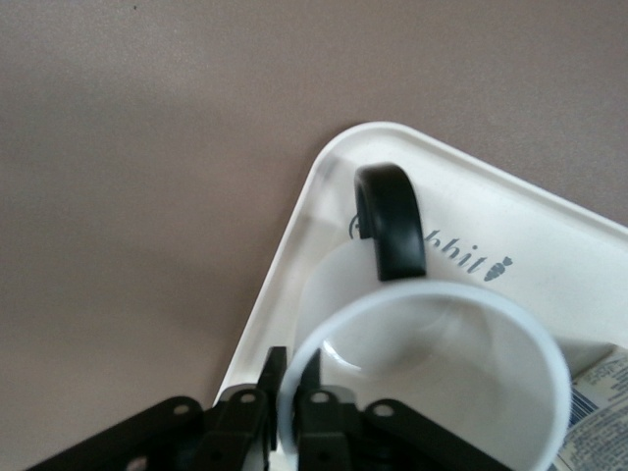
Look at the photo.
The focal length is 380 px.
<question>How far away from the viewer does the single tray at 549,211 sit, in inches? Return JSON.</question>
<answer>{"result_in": 7.5}</answer>
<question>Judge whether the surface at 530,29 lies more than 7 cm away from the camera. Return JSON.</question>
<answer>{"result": true}</answer>
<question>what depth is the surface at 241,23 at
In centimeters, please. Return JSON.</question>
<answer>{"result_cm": 17.1}</answer>
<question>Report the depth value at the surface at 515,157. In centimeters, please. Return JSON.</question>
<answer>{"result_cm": 18.5}</answer>
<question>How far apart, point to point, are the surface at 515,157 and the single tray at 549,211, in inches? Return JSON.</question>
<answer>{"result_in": 1.3}</answer>
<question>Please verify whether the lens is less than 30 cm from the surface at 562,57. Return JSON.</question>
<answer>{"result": true}</answer>
